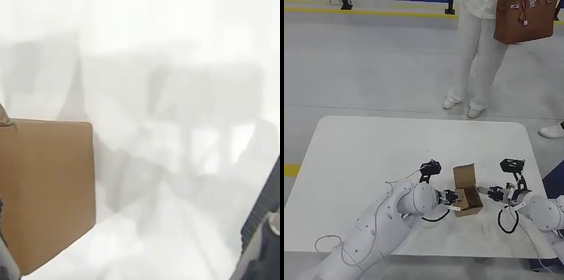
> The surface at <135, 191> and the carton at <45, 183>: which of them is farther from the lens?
Between the surface at <135, 191> and the carton at <45, 183>, the object deeper in the scene is the surface at <135, 191>.
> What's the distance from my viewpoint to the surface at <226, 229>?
From where the picture was taken, the surface at <226, 229> is about 7.4 inches away.
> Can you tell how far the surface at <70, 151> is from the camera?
The picture puts the surface at <70, 151> at a depth of 7.3 inches.
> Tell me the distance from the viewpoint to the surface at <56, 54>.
Looking through the camera, the surface at <56, 54> is about 8.6 inches away.
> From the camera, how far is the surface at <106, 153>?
From the lens, the surface at <106, 153> is about 8.2 inches away.
